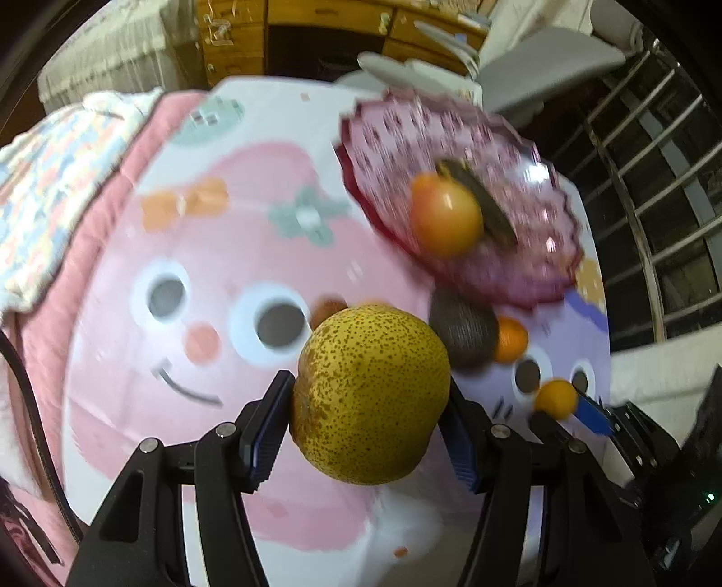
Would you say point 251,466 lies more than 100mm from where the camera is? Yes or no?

No.

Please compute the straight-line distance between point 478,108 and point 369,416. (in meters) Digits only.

0.367

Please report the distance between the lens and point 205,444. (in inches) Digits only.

2.5

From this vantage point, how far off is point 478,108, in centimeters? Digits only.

26.0

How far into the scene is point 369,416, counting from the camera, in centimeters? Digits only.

7.3

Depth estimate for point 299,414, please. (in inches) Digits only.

3.4

